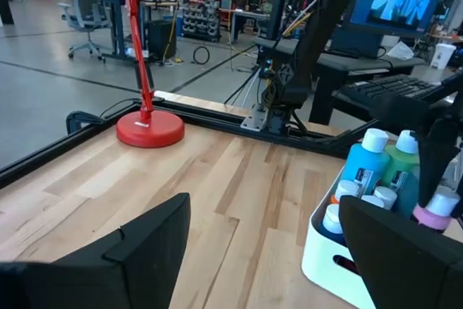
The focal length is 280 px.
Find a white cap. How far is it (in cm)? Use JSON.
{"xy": [376, 137], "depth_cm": 34.1}
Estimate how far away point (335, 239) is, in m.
0.311
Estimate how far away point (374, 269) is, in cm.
8.5
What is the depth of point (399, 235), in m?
0.073
